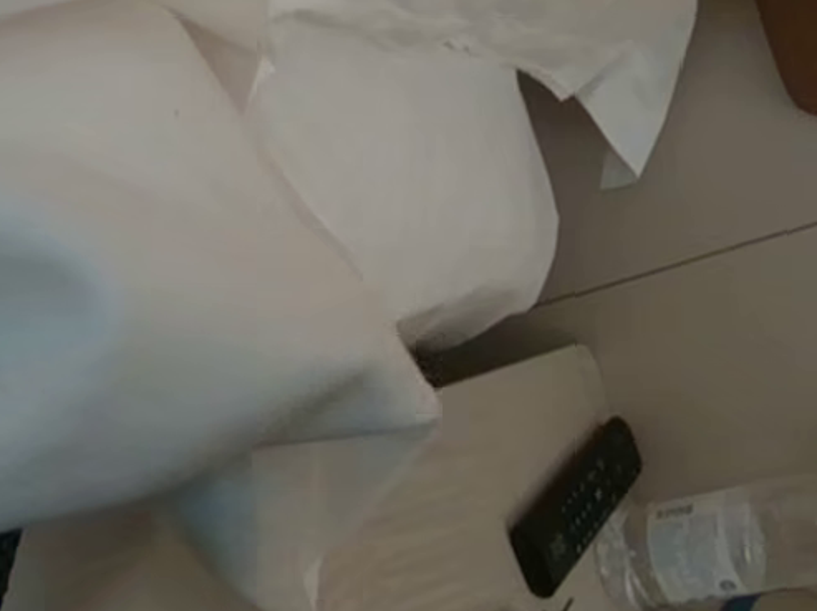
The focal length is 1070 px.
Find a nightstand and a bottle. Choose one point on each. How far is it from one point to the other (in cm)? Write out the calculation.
Nightstand: pixel (471, 519), depth ≈ 60.9 cm
Bottle: pixel (794, 534), depth ≈ 65.0 cm
Difference in the image plane ≈ 19.9 cm
Depth difference = 65.0 − 60.9 = 4.1 cm
Total distance = √(difference in the image plane² + depth difference²) = √(19.9² + 4.1²) = 20.3 cm
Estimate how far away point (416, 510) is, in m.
0.570
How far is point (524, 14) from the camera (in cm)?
59.1
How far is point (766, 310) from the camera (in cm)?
75.1
